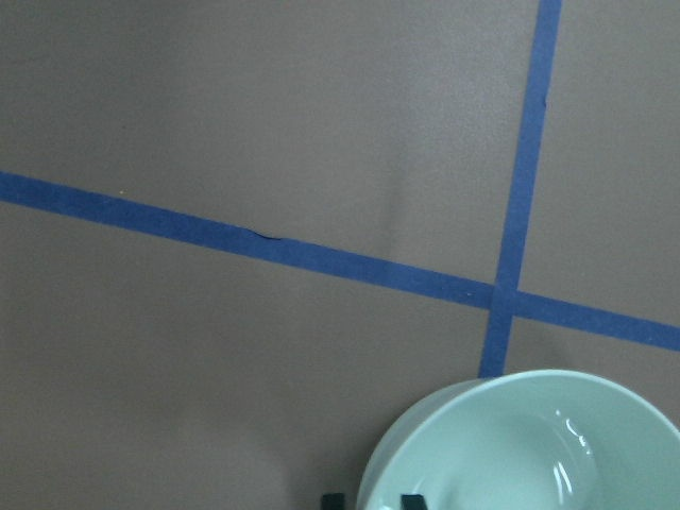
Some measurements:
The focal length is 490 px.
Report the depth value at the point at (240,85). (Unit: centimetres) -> 17.9
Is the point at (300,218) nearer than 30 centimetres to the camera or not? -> Yep
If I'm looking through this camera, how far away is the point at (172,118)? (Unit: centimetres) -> 17.5
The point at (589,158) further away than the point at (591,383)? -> Yep
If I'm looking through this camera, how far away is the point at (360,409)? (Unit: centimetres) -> 17.8
